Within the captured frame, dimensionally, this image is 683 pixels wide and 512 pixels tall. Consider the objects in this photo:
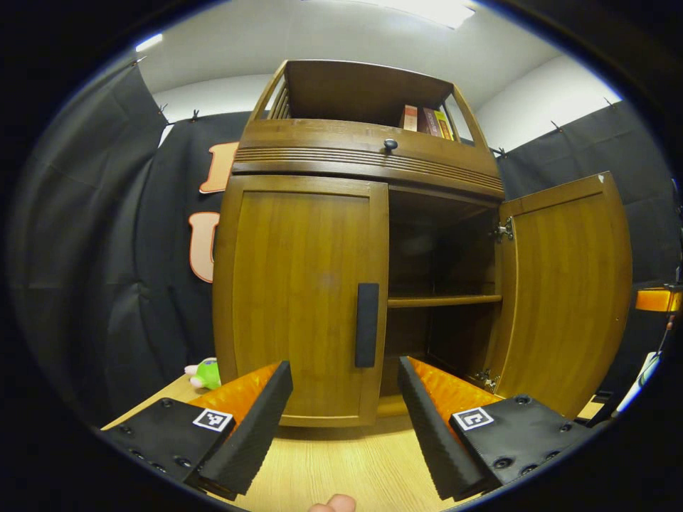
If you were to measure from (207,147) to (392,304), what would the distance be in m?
1.059

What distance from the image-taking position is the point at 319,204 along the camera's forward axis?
0.345 meters

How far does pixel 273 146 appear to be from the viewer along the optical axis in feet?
1.155

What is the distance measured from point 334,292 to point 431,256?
0.531 meters

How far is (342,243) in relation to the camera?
34.3 cm

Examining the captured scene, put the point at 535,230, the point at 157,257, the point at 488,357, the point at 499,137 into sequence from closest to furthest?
the point at 535,230 < the point at 488,357 < the point at 157,257 < the point at 499,137

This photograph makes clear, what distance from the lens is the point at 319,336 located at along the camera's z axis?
12.84 inches

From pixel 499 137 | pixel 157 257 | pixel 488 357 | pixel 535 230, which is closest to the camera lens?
pixel 535 230

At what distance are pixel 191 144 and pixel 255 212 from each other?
917 mm

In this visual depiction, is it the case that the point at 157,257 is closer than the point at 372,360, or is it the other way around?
the point at 372,360

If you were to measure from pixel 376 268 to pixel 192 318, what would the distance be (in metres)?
0.855

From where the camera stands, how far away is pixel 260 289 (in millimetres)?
319

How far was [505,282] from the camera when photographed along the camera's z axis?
14.73 inches

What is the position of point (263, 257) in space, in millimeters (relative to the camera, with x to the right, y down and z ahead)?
(-116, 3, 324)

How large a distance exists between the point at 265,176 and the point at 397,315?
625 millimetres

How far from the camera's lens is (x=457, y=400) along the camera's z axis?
0.252 ft

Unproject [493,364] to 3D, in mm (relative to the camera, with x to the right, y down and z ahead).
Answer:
(336, 272, 366)

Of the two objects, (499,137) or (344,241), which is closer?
(344,241)

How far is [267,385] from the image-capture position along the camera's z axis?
0.106 meters

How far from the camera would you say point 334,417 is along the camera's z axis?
0.328 meters

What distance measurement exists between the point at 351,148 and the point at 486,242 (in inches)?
15.08

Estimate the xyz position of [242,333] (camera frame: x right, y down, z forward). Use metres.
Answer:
(-0.152, 0.134, 0.307)

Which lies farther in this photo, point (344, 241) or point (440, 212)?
point (440, 212)
